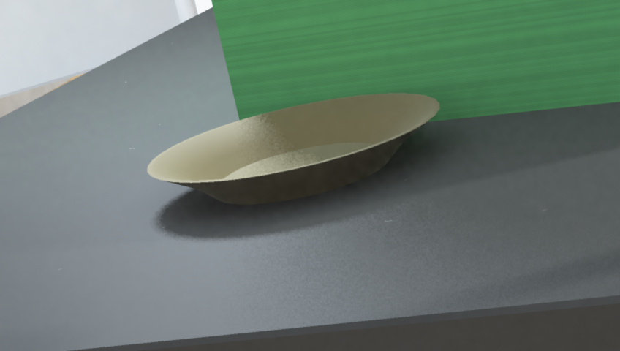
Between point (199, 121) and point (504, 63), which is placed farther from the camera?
point (199, 121)

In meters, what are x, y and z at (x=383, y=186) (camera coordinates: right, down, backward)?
(0.034, 0.005, -0.667)

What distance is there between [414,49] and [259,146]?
0.10 m

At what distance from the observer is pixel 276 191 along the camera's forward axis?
0.67 metres

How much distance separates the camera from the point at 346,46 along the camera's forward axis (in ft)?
2.58

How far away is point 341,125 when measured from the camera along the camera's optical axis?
0.77 meters

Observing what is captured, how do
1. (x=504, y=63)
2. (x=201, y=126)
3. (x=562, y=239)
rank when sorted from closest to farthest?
(x=562, y=239), (x=504, y=63), (x=201, y=126)

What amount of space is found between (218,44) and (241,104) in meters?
0.43

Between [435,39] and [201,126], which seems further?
[201,126]

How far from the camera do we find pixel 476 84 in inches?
29.88

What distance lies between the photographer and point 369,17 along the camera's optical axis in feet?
2.54

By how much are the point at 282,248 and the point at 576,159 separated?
0.14 meters

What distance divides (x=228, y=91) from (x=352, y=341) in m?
0.53

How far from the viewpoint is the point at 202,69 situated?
3.726 feet

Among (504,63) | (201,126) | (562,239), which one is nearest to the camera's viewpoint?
(562,239)

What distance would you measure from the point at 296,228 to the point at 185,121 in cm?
32.0

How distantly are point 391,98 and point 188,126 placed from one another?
197 mm

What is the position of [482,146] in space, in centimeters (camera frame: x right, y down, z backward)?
(8.3, -1.4, -70.0)

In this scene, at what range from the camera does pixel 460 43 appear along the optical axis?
756 mm

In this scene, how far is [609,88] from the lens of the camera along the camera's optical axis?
2.386ft

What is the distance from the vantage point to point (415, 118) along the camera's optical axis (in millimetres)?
720

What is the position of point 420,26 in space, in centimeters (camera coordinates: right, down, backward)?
(5.8, -7.8, -76.3)

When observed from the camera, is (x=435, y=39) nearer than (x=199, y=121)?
Yes
